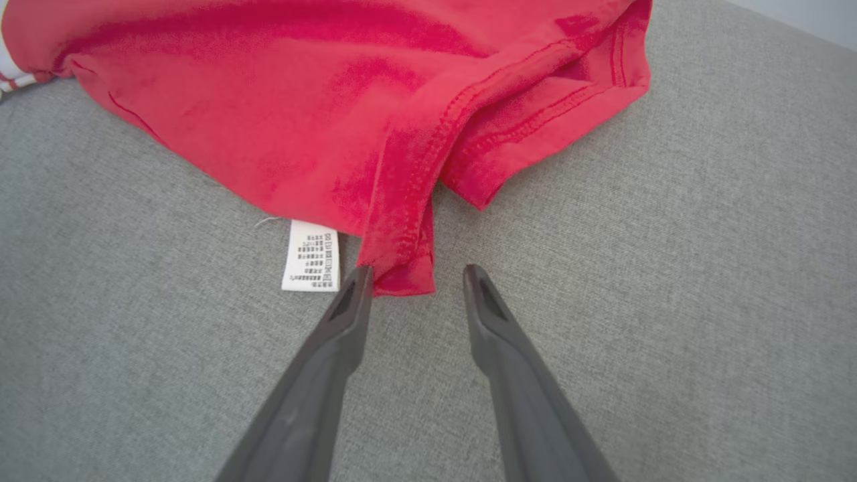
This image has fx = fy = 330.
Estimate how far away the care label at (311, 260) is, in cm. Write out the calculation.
Actual size ≈ 2.7 cm
Edge pixels: (310, 291), (313, 224)
Size in the image = √((313 - 310)² + (291 - 224)²) = 67 px
Distance from the camera = focal length · actual size / size in the image = 330 · 2.7 / 67 = 13.3 cm
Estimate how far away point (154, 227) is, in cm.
13.8
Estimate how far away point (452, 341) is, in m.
0.12
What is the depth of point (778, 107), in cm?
16.9
